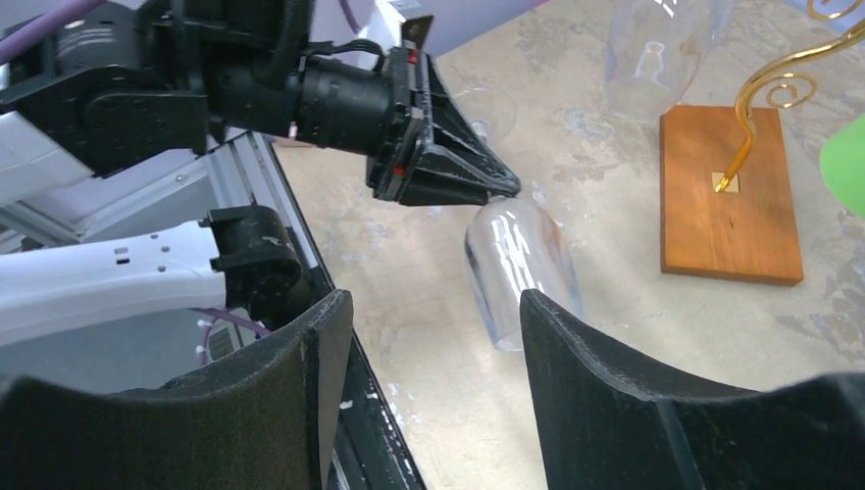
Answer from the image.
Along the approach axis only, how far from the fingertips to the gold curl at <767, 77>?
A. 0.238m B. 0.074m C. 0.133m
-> A
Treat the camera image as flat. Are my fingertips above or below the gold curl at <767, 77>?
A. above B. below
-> B
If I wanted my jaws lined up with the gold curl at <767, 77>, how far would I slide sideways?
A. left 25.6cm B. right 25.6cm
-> B
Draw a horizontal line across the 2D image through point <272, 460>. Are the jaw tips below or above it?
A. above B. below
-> A
